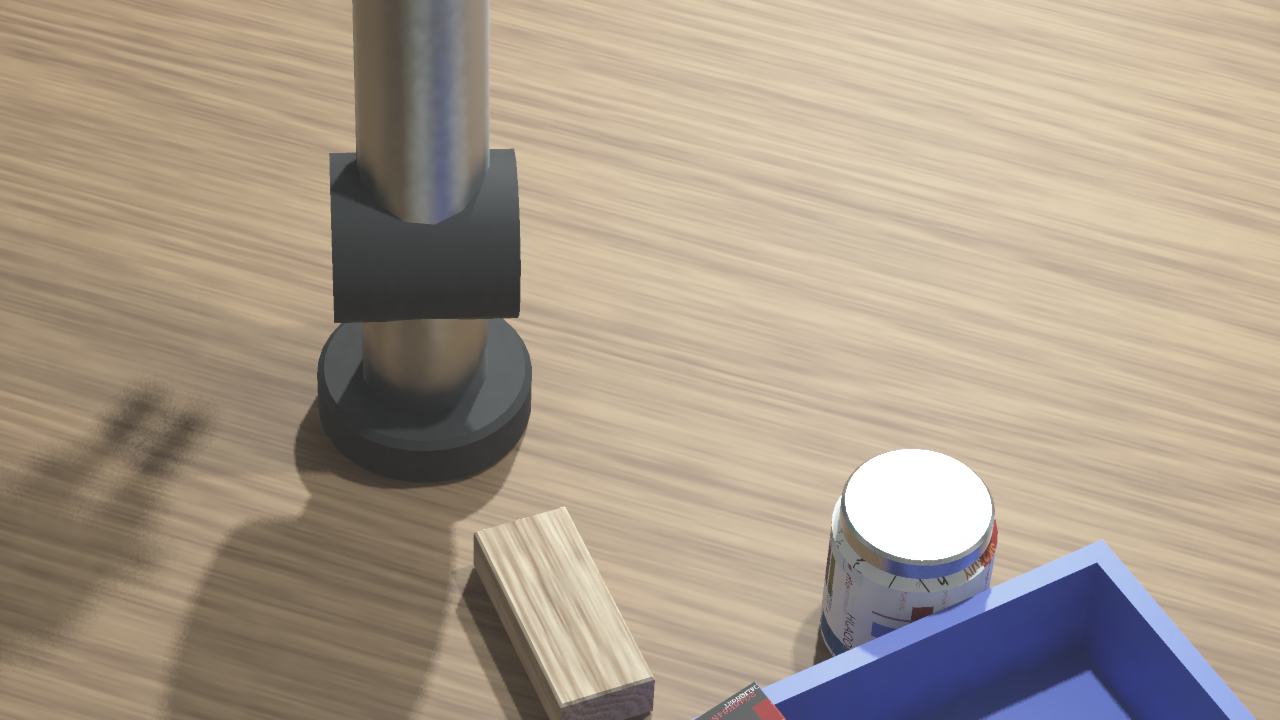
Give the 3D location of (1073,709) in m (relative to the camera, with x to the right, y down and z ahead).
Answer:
(0.236, 0.190, 1.946)

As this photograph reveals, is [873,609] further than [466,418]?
No

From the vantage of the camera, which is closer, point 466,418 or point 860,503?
point 860,503

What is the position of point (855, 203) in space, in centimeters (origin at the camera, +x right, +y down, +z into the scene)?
(13.4, -9.7, 221.4)

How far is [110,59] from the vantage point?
7.472 feet

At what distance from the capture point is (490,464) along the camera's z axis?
2048 millimetres

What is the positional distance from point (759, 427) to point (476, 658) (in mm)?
238

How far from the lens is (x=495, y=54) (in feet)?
7.531

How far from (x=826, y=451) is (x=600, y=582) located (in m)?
0.186

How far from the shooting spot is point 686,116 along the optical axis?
7.423ft

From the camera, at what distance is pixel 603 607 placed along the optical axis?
1.946 m

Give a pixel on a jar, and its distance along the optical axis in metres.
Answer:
[904,545], 1.883 metres

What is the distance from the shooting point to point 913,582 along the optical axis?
188.7 cm

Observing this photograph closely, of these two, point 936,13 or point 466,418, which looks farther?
point 936,13

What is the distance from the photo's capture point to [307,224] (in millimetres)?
2183

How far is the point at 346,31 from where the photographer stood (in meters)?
2.305

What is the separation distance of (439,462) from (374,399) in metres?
0.053

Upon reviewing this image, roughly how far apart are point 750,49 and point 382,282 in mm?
453
